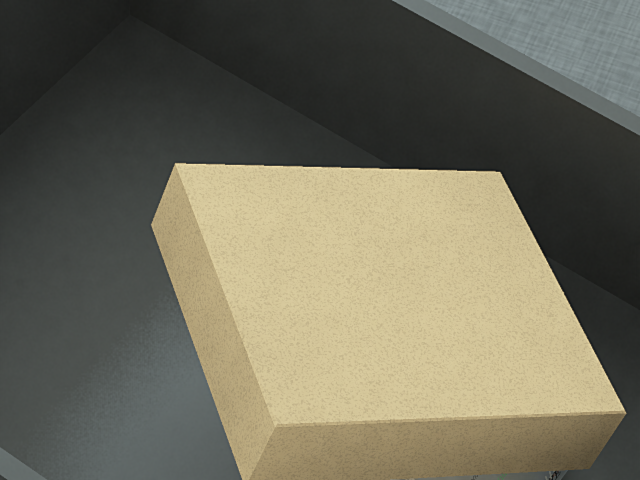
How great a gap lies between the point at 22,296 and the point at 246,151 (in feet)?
0.452

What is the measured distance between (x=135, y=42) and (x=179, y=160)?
8.2 centimetres

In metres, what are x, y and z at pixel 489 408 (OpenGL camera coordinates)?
(0.066, -0.065, -0.771)

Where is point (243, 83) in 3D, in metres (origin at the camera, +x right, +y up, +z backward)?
(-0.040, 0.081, -1.026)

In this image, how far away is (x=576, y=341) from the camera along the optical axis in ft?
2.679

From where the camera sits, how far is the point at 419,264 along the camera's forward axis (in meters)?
0.818

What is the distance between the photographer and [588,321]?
944 mm

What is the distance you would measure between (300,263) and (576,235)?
19.4 cm

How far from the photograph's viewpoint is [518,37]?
105.3cm

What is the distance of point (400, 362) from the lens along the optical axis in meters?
0.772

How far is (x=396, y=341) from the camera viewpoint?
0.780 m

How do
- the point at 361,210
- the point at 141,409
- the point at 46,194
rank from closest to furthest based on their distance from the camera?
the point at 361,210 < the point at 141,409 < the point at 46,194

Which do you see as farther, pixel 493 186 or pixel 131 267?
pixel 131 267

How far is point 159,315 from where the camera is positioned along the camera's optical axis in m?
0.940

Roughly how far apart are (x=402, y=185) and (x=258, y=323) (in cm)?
12.1

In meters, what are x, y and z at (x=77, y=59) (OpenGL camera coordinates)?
(-0.126, 0.094, -1.029)

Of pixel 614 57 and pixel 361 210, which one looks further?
pixel 614 57

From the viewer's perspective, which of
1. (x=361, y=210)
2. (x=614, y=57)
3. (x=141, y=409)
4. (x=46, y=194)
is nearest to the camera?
(x=361, y=210)

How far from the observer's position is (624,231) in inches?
35.96

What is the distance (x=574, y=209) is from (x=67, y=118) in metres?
0.265

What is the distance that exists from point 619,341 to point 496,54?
0.505 feet

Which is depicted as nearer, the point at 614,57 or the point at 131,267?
the point at 131,267

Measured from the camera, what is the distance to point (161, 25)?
40.94 inches
